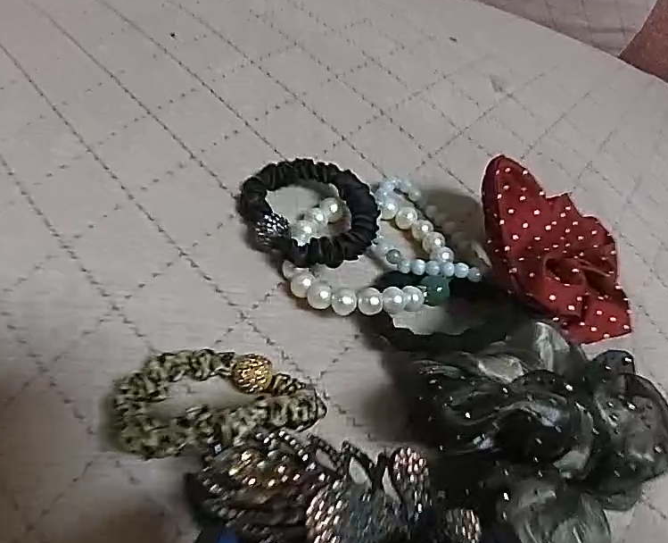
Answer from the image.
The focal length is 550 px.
Prompt: How far apart are the surface at (366, 180) and the surface at (89, 79) in real space, point to point? A rough figure will do.
Response: 146 millimeters or so.

Prompt: Determine whether the surface at (366, 180) is positioned farther from the camera than the surface at (176, 512).
Response: Yes

Prompt: I need to know which is nearer the camera, the surface at (188, 241) or the surface at (519, 125).
Response: The surface at (188, 241) is in front.

Prompt: Tell me the distance from the viewpoint to the surface at (113, 395). A rough figure will do.
Response: Around 161 millimeters.

Prompt: i need the depth for the surface at (657, 241)
A rough figure will do.
Response: About 302 millimeters from the camera.

Prompt: Give me the depth of the surface at (89, 79). A rough figure will do.
Response: That's 241 millimeters.

Prompt: Determine the distance from the surface at (657, 241) to the surface at (113, 395). A rough figure will do.
Response: 313 millimeters or so.

